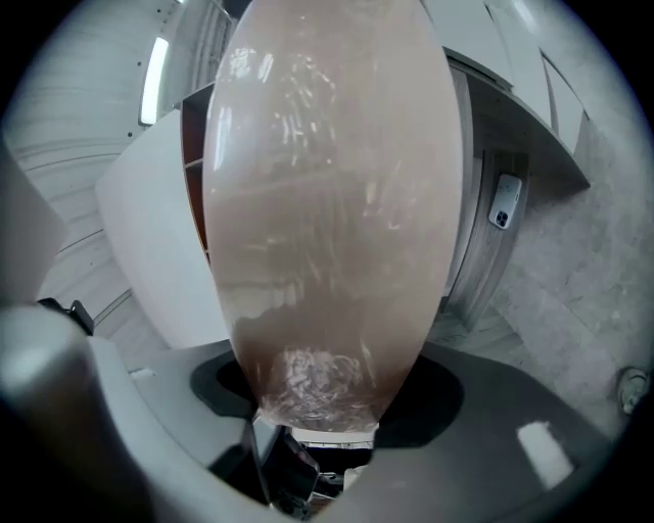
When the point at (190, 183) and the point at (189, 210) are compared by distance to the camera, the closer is the point at (190, 183).
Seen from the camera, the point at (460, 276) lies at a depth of 0.468 meters.
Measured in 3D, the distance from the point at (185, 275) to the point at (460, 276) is 1.321 meters.
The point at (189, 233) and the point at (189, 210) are 0.111 meters apart.
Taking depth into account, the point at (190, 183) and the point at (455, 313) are 1.148 meters apart.
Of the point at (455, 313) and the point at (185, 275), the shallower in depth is the point at (455, 313).
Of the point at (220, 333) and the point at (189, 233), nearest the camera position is the point at (189, 233).
